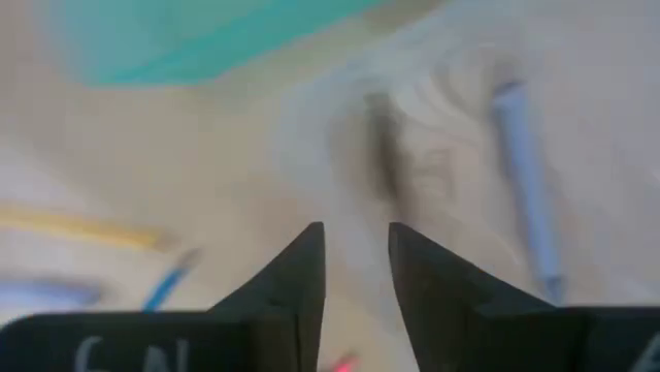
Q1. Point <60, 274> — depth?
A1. 240 millimetres

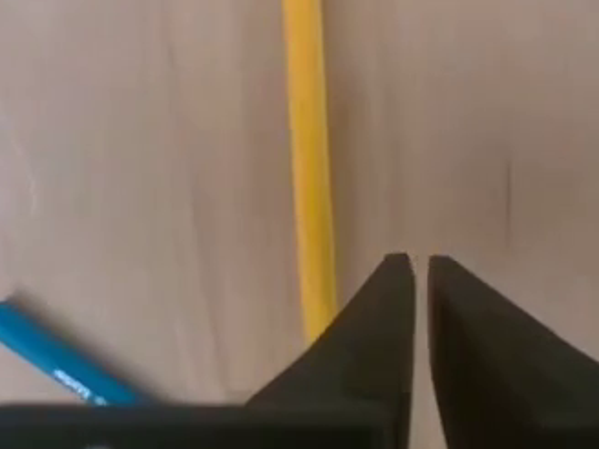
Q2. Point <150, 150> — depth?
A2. 129 millimetres

